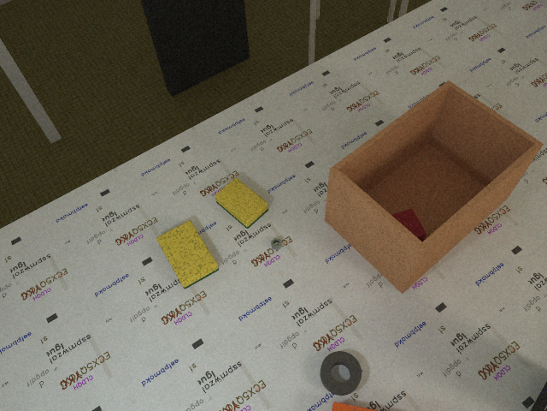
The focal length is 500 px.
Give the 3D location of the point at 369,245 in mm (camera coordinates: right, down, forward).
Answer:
(168, 70, 879)

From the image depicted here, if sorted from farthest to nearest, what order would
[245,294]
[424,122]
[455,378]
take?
[424,122] > [245,294] > [455,378]

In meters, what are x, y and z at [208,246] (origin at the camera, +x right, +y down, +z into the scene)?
(-0.123, 0.077, 0.953)

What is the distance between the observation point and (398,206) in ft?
3.22

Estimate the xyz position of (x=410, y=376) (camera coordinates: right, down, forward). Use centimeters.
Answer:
(22.2, 27.7, 81.6)

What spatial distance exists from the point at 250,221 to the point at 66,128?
1676mm

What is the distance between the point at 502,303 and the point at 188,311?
0.55 meters

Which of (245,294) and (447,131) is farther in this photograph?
(447,131)

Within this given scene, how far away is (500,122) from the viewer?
34.38 inches

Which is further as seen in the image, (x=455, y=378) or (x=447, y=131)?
(x=447, y=131)

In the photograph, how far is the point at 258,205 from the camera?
966 millimetres

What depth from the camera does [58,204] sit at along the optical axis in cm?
101.6

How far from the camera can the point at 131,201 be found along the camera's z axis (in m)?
1.01

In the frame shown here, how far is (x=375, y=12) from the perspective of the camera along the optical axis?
104.67 inches

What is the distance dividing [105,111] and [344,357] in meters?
1.92

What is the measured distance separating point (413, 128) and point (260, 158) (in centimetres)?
31.5

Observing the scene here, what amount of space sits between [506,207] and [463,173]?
0.343 feet

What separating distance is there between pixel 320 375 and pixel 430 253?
262mm

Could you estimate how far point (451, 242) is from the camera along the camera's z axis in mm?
880

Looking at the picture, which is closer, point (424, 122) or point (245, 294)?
point (245, 294)

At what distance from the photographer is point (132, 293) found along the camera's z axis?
2.981 ft

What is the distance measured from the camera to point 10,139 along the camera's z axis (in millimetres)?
2287

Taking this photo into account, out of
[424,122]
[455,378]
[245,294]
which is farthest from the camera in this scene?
[424,122]
